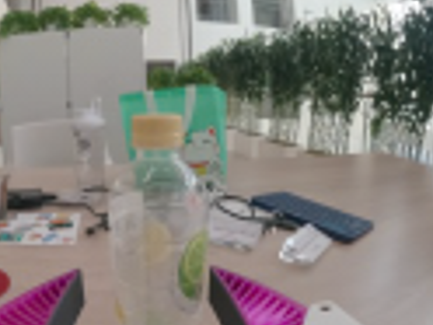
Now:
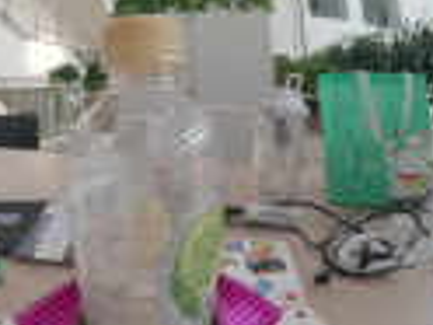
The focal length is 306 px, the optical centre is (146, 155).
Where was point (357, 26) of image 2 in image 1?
[246, 28]
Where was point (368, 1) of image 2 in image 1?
[261, 4]
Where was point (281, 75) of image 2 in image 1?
[150, 82]
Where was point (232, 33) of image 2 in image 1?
[106, 46]
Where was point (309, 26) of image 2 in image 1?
[196, 31]
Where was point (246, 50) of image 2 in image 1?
[119, 62]
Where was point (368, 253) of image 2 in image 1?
hidden
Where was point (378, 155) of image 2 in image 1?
hidden
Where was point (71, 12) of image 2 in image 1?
out of view
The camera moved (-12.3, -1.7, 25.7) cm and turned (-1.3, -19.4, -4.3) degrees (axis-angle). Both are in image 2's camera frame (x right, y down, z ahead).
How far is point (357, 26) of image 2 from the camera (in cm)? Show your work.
Match in image 1: (246, 28)
Lens distortion: too large to triangulate
Estimated depth ~ 503.5 cm
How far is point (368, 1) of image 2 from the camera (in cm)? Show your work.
Match in image 1: (261, 4)
Lens distortion: too large to triangulate
Estimated depth ~ 457.5 cm
